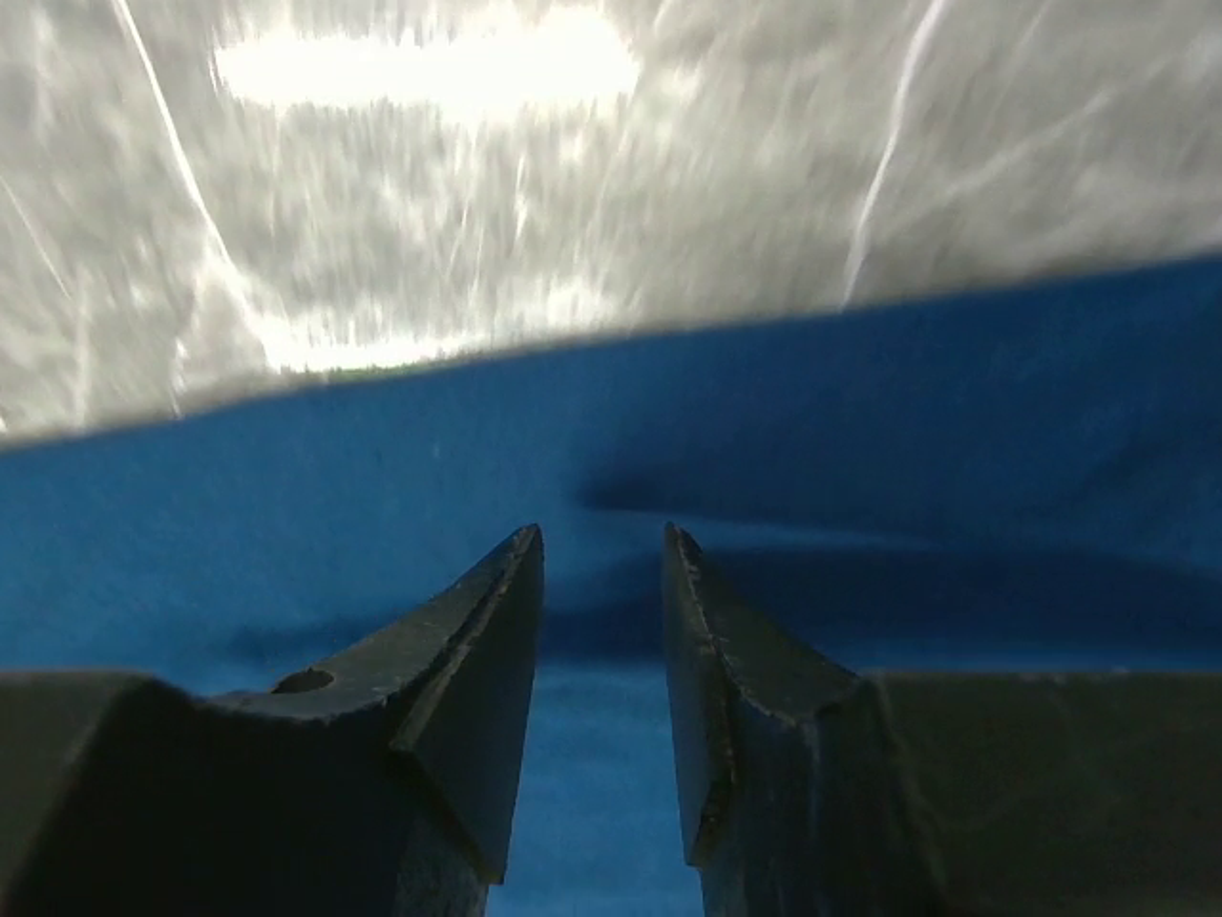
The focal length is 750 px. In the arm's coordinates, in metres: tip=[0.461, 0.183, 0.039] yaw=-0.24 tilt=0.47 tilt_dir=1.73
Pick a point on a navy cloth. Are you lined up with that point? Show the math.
Navy cloth: at (884, 469)
Spot straight below the gripper: (623, 494)
Error right in the image ≈ 0.056 m
Error up in the image ≈ 0.012 m
Image right, in the arm's axes = (cos(yaw), sin(yaw)) = (cos(-0.24), sin(-0.24)) = (0.971, -0.238)
Image up, in the arm's axes = (-sin(yaw), cos(yaw)) = (0.238, 0.971)
Move = error right × image right + error up × image up = 0.056 × (0.971, -0.238) + 0.012 × (0.238, 0.971) = (0.057, -0.002) m
New position = tip + move = (0.461, 0.183) + (0.057, -0.002) = (0.518, 0.181) m
Length of the move = √(0.057² + (-0.002)²) = 0.057 m
Lined up (within 0.02 m)? 0.057 ≥ 0.02, so no
